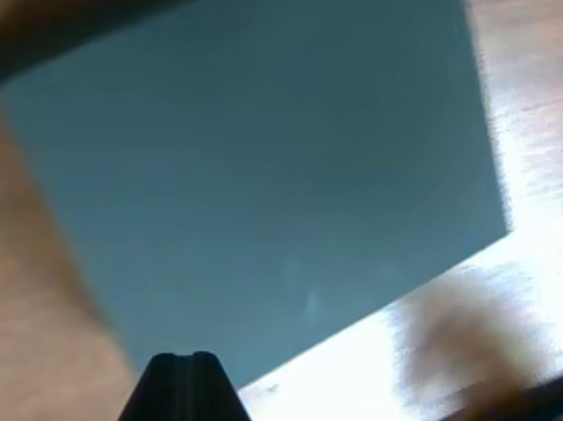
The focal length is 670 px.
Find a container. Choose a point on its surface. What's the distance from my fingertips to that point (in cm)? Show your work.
Where the fingertips would meet: pixel (185, 387), depth ≈ 9.5 cm
Container: pixel (264, 132), depth ≈ 27.9 cm
Ahead = object depth - fingertip depth = 27.9 - 9.5 = 18.4 cm
Right of the fingertips ≈ 3.1 cm
Down from the fingertips ≈ -4.2 cm
Distance = √(ahead² + right² + down²) = √(18.4² + 3.1² + (-4.2)²) = 19.1 cm
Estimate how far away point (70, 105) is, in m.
0.251
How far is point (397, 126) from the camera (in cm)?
29.9
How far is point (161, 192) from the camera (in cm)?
27.3
